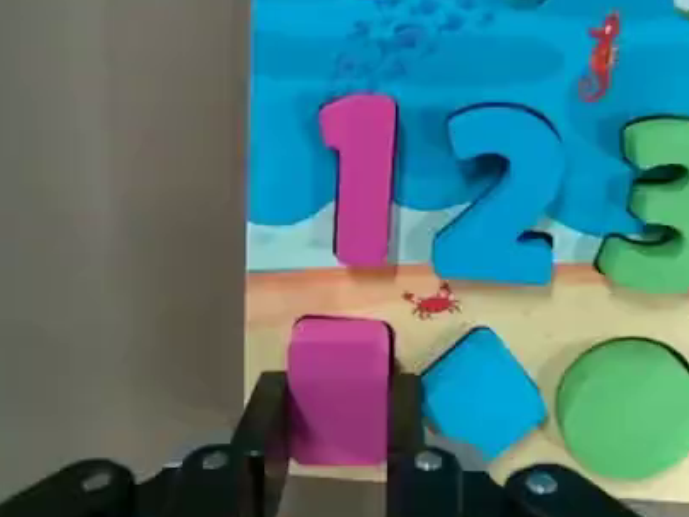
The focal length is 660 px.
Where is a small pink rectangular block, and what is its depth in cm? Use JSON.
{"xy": [336, 355], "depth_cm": 14.2}
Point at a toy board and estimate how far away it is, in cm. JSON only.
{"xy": [584, 123], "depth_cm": 13.9}
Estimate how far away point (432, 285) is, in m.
0.15
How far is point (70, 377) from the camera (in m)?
0.17
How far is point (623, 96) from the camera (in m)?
0.14
